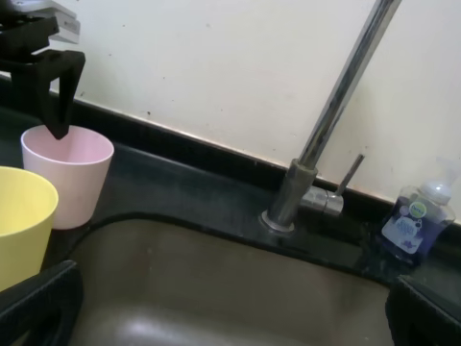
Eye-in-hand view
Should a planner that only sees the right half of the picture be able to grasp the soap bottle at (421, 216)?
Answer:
Yes
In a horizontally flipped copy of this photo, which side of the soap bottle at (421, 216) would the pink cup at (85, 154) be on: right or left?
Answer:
Right
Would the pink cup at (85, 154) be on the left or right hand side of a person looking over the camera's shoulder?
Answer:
Left
